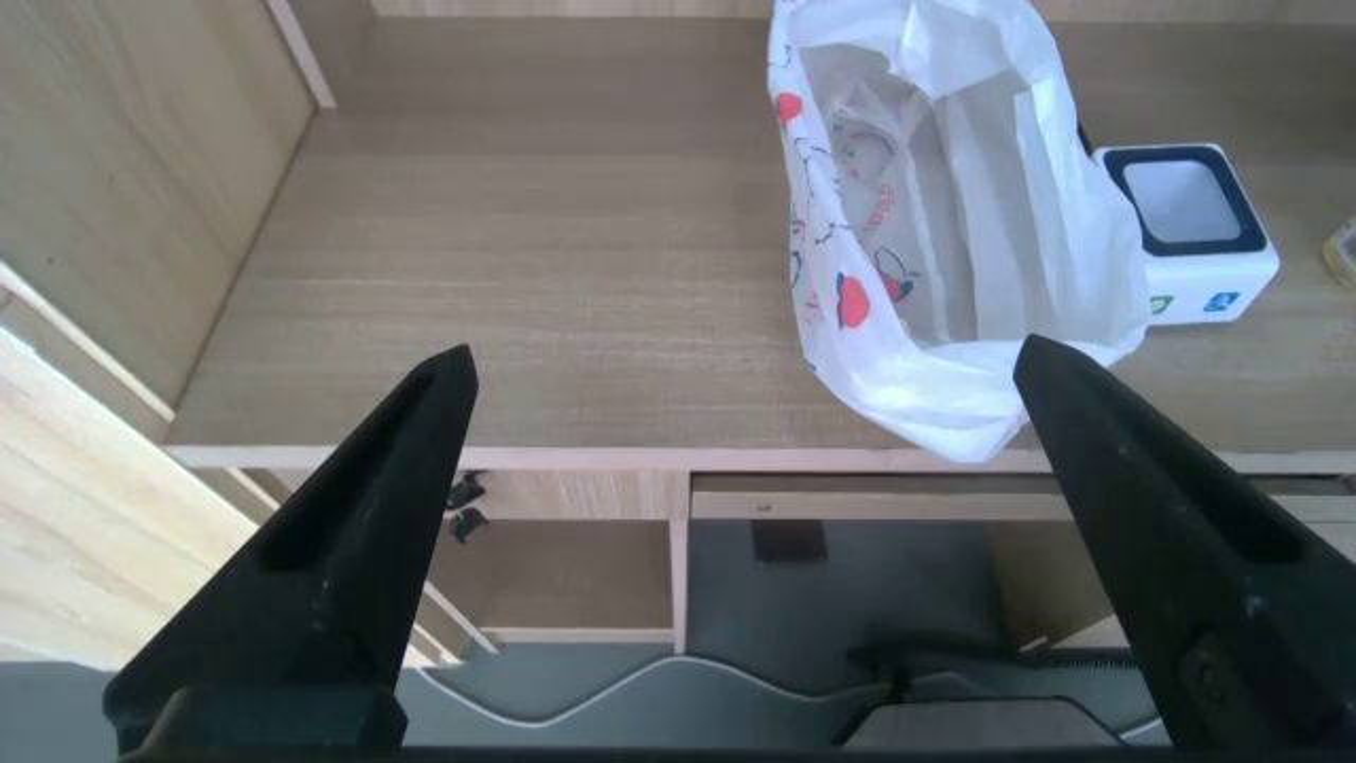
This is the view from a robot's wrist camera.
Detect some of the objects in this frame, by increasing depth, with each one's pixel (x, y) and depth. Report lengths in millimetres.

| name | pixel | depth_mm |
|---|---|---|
| black plastic part | [308, 624] | 73 |
| black plastic part | [1238, 619] | 74 |
| white electronic device | [1210, 255] | 444 |
| white plastic bag | [948, 208] | 512 |

